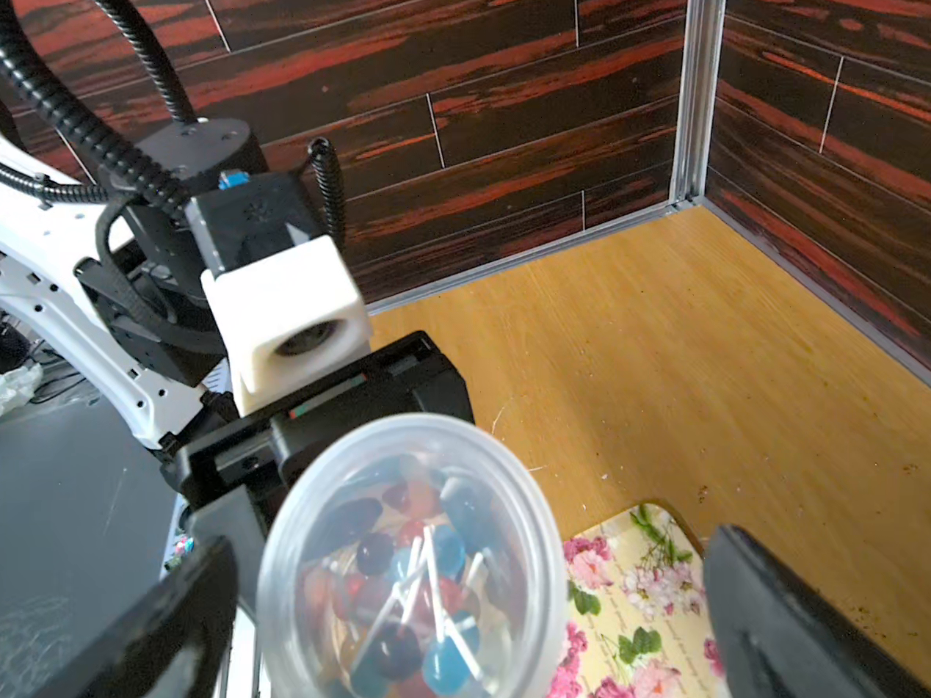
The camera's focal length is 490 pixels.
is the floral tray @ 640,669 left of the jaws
no

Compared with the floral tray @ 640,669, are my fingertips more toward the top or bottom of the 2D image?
top

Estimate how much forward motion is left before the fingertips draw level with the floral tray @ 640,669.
158 millimeters

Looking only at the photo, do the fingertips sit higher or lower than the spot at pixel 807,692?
higher

